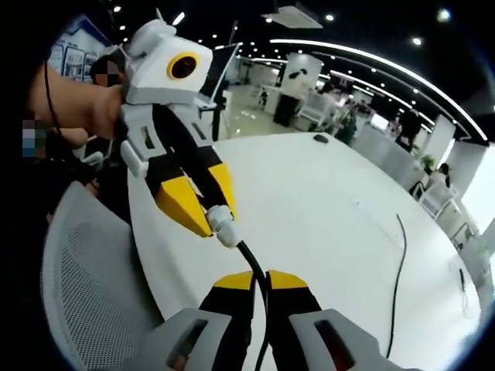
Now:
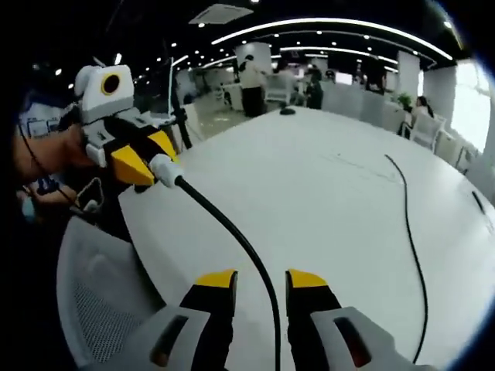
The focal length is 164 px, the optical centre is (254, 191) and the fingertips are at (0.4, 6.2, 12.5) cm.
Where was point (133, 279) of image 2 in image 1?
[125, 268]
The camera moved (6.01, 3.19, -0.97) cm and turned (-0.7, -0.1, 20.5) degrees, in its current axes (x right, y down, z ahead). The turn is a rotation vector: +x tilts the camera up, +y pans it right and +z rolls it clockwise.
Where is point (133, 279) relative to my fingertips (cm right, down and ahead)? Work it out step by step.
Match in image 1: (125, 268)
Lens distortion: too large to triangulate
Depth ≈ 21.3 cm
Right of the camera ≈ -22.9 cm
Down from the camera ≈ 16.6 cm
Offset = (right, down, depth) − fingertips = (-22.9, 16.6, 21.3) − (0.4, 6.2, 12.5) = (-23.3, 10.4, 8.8) cm
Between the fingers? no
